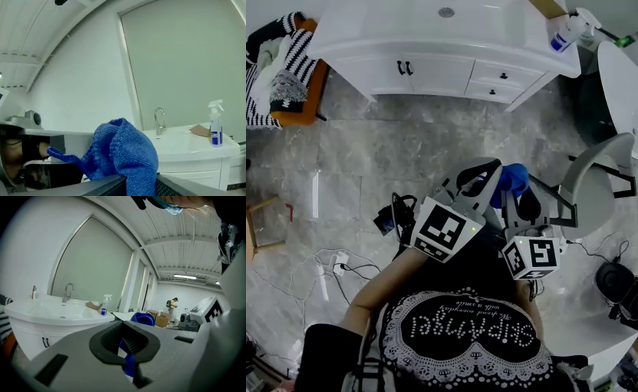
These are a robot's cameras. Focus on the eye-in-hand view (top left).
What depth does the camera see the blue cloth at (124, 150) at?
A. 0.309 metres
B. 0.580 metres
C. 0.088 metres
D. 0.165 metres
C
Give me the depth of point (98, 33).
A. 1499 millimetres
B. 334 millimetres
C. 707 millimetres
A
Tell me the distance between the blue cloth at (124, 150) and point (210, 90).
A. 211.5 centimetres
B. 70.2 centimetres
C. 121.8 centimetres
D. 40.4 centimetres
C
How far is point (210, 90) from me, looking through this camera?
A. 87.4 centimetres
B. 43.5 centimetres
A
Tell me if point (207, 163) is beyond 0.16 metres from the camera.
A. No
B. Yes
B
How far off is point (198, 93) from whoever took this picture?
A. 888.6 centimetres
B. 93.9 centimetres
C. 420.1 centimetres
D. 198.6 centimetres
B
